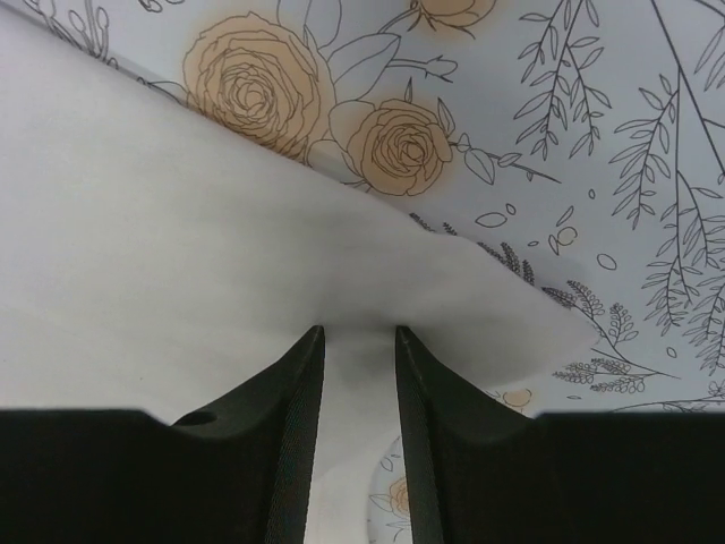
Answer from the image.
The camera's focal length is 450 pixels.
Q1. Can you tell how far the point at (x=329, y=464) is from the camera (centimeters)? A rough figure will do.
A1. 19

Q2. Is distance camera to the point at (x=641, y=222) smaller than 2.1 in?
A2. no

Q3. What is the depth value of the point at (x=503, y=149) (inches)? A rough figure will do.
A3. 5

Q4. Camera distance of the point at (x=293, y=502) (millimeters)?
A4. 84

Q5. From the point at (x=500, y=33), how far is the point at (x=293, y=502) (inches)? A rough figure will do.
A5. 4

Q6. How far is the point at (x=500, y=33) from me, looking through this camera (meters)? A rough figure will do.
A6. 0.11

